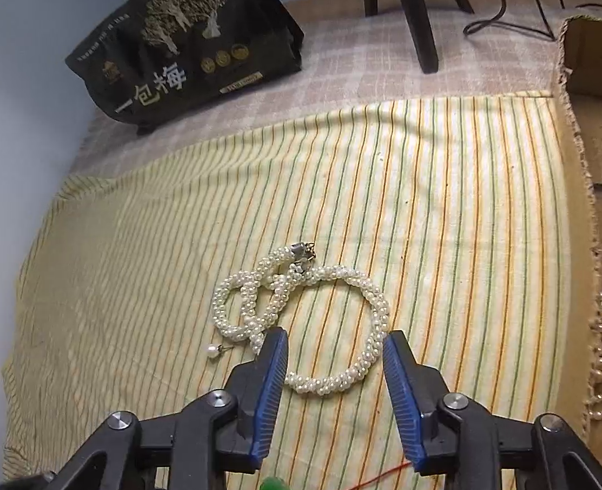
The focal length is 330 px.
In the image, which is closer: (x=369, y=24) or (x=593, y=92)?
(x=593, y=92)

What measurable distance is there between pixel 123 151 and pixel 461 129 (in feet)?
1.251

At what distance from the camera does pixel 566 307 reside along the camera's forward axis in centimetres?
11.9

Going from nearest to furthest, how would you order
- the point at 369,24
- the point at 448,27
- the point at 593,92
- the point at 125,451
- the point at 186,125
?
the point at 125,451 < the point at 593,92 < the point at 448,27 < the point at 369,24 < the point at 186,125

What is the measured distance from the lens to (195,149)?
0.285 meters

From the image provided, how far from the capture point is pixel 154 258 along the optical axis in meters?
0.256

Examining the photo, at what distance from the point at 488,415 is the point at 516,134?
0.571 ft

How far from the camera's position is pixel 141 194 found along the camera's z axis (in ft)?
0.993

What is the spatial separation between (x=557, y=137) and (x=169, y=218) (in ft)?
0.966

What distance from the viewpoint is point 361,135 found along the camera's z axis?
21.2 cm

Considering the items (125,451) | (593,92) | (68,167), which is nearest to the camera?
(125,451)

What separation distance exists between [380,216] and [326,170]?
5.2 centimetres

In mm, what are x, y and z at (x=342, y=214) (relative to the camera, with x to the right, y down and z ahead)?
(24, -18, 195)

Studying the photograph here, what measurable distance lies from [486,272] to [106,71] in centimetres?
39.7

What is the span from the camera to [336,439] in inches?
5.70

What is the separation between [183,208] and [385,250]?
170mm

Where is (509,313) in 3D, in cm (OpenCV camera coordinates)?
(9.8, 3.3, 13.3)

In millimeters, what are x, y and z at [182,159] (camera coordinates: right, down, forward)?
(-112, -80, 292)

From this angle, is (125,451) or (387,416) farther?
(387,416)

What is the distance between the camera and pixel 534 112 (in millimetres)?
166

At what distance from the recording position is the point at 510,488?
0.322 ft

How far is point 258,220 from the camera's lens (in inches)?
8.71

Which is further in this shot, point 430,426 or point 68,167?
point 68,167
